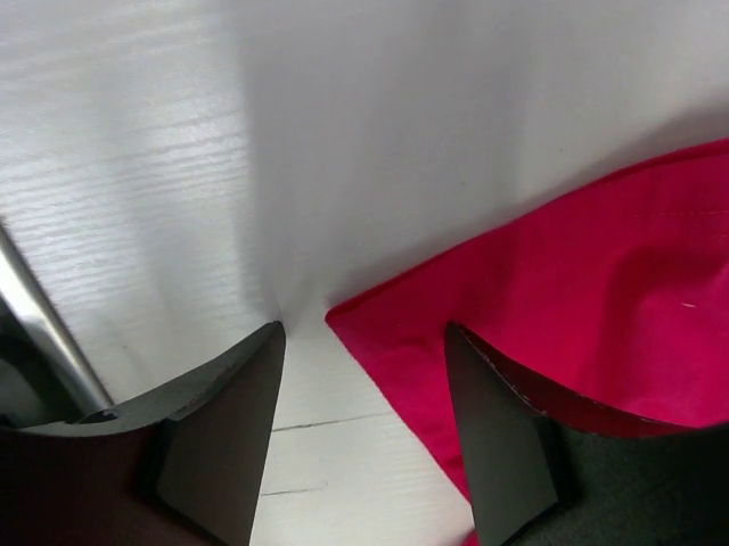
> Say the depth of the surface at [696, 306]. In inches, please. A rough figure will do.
It's about 6 in away.
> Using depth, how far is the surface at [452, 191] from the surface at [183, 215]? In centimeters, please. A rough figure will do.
The distance is about 8 cm.
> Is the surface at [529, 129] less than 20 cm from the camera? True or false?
true
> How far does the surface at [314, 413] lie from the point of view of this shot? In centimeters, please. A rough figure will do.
It's 17 cm away.
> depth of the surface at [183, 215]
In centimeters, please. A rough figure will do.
About 13 cm.
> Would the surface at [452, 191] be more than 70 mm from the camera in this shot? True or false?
true
